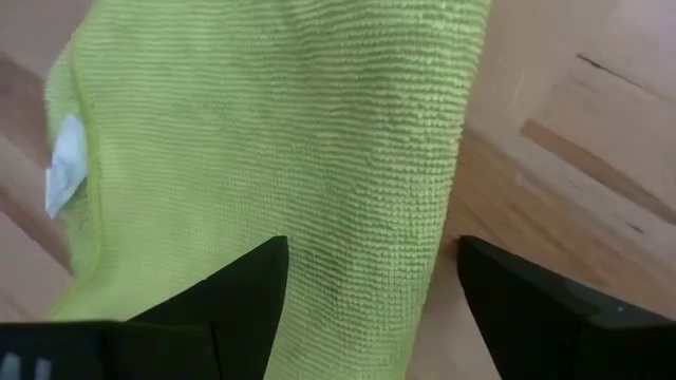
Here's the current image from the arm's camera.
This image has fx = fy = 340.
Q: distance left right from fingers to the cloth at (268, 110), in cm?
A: 3.6 cm to the left to line up with the cloth at (268, 110).
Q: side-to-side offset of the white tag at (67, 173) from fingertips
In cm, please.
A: Close to 13.7 cm to the left.
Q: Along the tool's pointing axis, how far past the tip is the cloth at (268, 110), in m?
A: The cloth at (268, 110): 0.021 m.
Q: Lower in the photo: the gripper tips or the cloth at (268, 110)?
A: The gripper tips are lower in the photo.
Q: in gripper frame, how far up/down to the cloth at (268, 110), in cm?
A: The up/down move of the end effector in its own frame that lines it up with the cloth at (268, 110) is 4.0 cm up.
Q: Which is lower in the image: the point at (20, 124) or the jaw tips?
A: In the image, the jaw tips appear lower than the point at (20, 124).
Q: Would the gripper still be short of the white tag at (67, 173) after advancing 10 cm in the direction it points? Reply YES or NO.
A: NO
